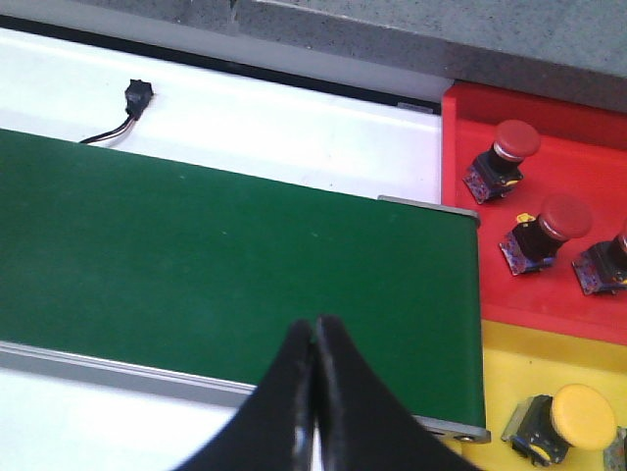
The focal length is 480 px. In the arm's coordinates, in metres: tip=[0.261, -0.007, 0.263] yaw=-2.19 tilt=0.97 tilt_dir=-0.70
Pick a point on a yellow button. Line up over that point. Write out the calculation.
Yellow button: pixel (582, 414)
Where the gripper would land: below the picture
Error right in the picture ≈ 0.172 m
Error up in the picture ≈ 0.031 m
Picture right, in the arm's axes = (cos(yaw), sin(yaw)) = (cos(-2.19), sin(-2.19)) = (-0.580, -0.814)
Picture up, in the arm's axes = (-sin(yaw), cos(yaw)) = (0.814, -0.580)
Move = error right × picture right + error up × picture up = 0.172 × (-0.580, -0.814) + 0.031 × (0.814, -0.580) = (-0.075, -0.158) m
Target = tip + move = (0.261, -0.007) + (-0.075, -0.158) = (0.186, -0.165) m
Distance to move = √((-0.075)² + (-0.158)²) = 0.175 m
Lined up before the move (within 0.02 m)? 0.175 ≥ 0.02, so no
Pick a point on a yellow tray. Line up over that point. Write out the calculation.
Yellow tray: pixel (527, 362)
Where the gripper would land: below the picture
Error right in the picture ≈ 0.189 m
Error up in the picture ≈ 0.087 m
Picture right, in the arm's axes = (cos(yaw), sin(yaw)) = (cos(-2.19), sin(-2.19)) = (-0.580, -0.814)
Picture up, in the arm's axes = (-sin(yaw), cos(yaw)) = (0.814, -0.580)
Move = error right × picture right + error up × picture up = 0.189 × (-0.580, -0.814) + 0.087 × (0.814, -0.580) = (-0.039, -0.204) m
Target = tip + move = (0.261, -0.007) + (-0.039, -0.204) = (0.222, -0.211) m
Distance to move = √((-0.039)² + (-0.204)²) = 0.208 m
Lined up before the move (within 0.02 m)? 0.208 ≥ 0.02, so no
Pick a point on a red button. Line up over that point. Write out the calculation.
Red button: pixel (516, 137)
Where the gripper would land: below the picture
Error right in the picture ≈ 0.182 m
Error up in the picture ≈ 0.241 m
Picture right, in the arm's axes = (cos(yaw), sin(yaw)) = (cos(-2.19), sin(-2.19)) = (-0.580, -0.814)
Picture up, in the arm's axes = (-sin(yaw), cos(yaw)) = (0.814, -0.580)
Move = error right × picture right + error up × picture up = 0.182 × (-0.580, -0.814) + 0.241 × (0.814, -0.580) = (0.091, -0.288) m
Target = tip + move = (0.261, -0.007) + (0.091, -0.288) = (0.352, -0.295) m
Distance to move = √(0.091² + (-0.288)²) = 0.302 m
Lined up before the move (within 0.02 m)? 0.302 ≥ 0.02, so no
